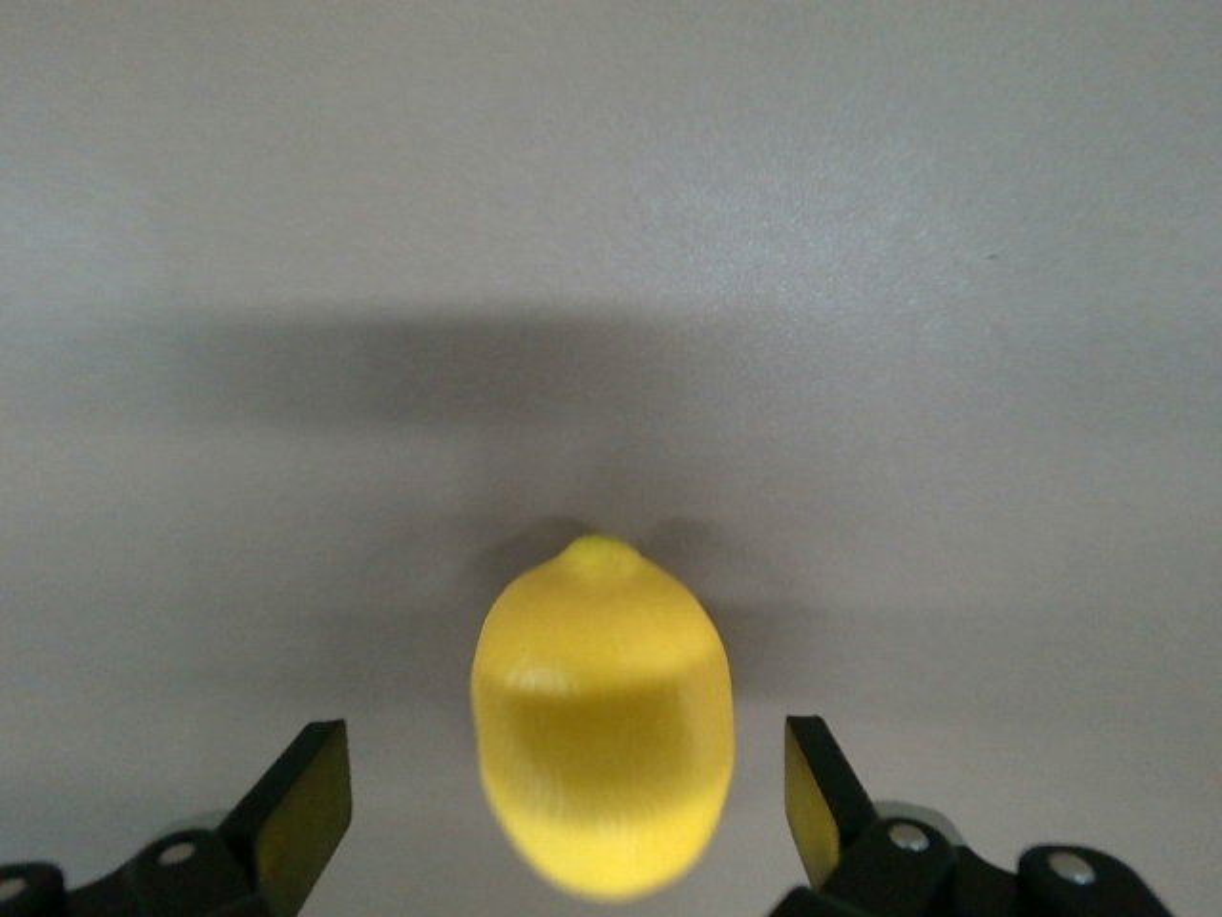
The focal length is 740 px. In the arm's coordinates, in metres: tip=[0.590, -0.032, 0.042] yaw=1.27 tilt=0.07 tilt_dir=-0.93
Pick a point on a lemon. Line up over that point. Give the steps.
Lemon: at (600, 673)
Spot straight below the gripper: (567, 730)
Error right in the picture ≈ 0.007 m
Error up in the picture ≈ 0.015 m
Picture right, in the arm's axes = (cos(yaw), sin(yaw)) = (cos(1.27), sin(1.27)) = (0.296, 0.955)
Picture up, in the arm's axes = (-sin(yaw), cos(yaw)) = (-0.955, 0.296)
Move = error right * picture right + error up * picture up = 0.007 * (0.296, 0.955) + 0.015 * (-0.955, 0.296) = (-0.012, 0.011) m
Target = tip + move = (0.590, -0.032) + (-0.012, 0.011) = (0.578, -0.021) m
Length of the move = sqrt((-0.012)^2 + 0.011^2) = 0.016 m
Lined up to begin with (within 0.02 m)? 0.016 < 0.02, so yes
